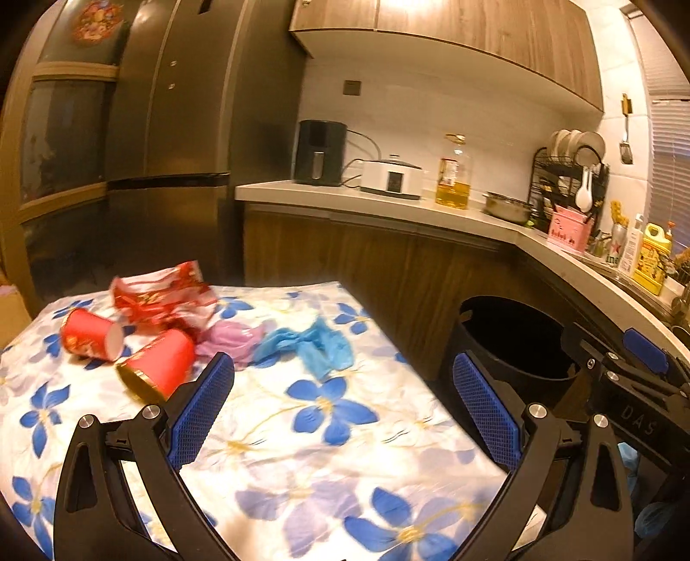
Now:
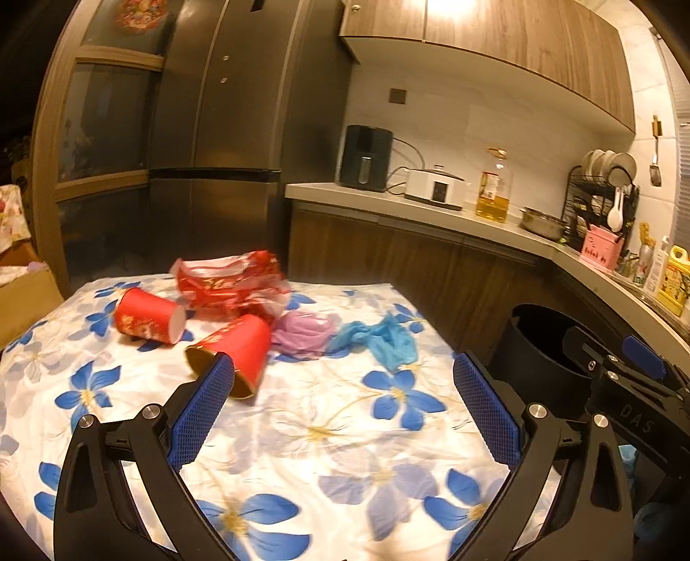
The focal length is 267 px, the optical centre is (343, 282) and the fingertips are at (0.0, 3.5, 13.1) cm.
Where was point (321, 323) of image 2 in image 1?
[245, 333]
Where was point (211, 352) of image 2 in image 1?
[133, 370]
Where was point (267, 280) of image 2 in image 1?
[187, 293]
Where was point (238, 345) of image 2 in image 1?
[159, 361]
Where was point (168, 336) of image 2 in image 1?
[107, 354]
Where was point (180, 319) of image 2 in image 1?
[118, 337]
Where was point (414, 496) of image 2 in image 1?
[334, 515]
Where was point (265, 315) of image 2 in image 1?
[189, 328]
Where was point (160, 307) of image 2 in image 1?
[98, 325]
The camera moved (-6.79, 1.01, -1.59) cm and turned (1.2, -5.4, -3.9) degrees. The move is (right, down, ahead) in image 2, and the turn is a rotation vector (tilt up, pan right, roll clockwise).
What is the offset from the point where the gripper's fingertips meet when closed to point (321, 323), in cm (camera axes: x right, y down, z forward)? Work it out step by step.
In image 1: (245, 333)
Lens distortion: too large to triangulate
Depth ≈ 32.9 cm
Right of the camera = (x - centre x) * depth / focal length = (321 - 343) * 32.9 / 267 = -2.7 cm
Down from the camera = (y - centre y) * depth / focal length = (323 - 282) * 32.9 / 267 = 5.1 cm
From the fingertips = (right, down, depth) - fingertips = (-2.7, 5.1, 32.9) - (0.0, 3.5, 13.1) = (-2.7, 1.6, 19.8) cm
Would the fingertips close on that exact spot? no
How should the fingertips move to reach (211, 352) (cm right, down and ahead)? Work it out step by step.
In image 1: (133, 370)
Lens distortion: too large to triangulate
Depth ≈ 22.3 cm
Right of the camera ≈ -12.4 cm
Down from the camera ≈ 6.6 cm
From the fingertips = (right, down, depth) - fingertips = (-12.4, 6.6, 22.3) - (0.0, 3.5, 13.1) = (-12.4, 3.1, 9.2) cm
Would the fingertips close on that exact spot? no
